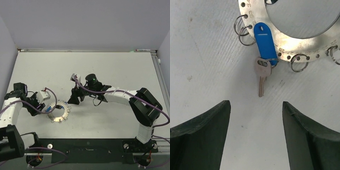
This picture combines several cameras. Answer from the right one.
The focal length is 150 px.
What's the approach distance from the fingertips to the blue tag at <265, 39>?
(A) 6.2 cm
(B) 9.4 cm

(A)

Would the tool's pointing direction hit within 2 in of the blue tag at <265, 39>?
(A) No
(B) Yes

(B)

